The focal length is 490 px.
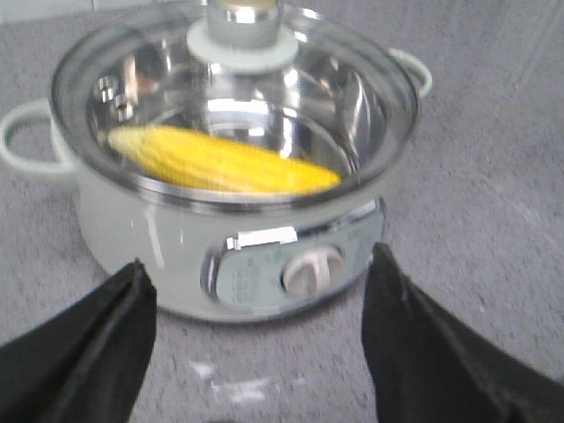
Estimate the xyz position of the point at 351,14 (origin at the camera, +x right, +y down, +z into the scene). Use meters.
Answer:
(0.099, -0.280, 0.690)

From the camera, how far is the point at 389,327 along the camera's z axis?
104mm

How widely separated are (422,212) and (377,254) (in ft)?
1.105

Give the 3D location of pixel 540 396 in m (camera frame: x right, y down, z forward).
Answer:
(0.035, 0.025, 0.070)

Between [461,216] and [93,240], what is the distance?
1.010 ft

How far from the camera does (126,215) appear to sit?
270mm

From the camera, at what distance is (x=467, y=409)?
0.248ft

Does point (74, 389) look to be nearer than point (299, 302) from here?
Yes

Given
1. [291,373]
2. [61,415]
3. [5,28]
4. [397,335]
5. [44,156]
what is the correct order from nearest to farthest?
[61,415] → [397,335] → [291,373] → [44,156] → [5,28]

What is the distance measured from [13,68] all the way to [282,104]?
0.332m

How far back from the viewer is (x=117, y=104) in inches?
13.95

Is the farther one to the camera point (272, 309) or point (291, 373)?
point (291, 373)

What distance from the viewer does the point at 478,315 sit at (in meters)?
0.375

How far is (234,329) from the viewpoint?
1.154 ft

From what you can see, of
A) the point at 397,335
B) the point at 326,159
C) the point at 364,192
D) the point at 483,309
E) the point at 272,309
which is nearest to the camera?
the point at 397,335

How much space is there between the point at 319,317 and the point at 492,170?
247 millimetres

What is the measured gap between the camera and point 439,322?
0.087 metres

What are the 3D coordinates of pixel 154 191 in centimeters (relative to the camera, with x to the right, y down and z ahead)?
(-6.5, -1.0, 24.7)

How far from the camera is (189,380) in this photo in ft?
1.067

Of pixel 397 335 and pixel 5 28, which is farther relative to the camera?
pixel 5 28

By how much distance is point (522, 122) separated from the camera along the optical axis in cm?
54.3

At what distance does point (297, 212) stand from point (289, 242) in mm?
18

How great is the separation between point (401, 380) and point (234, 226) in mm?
169
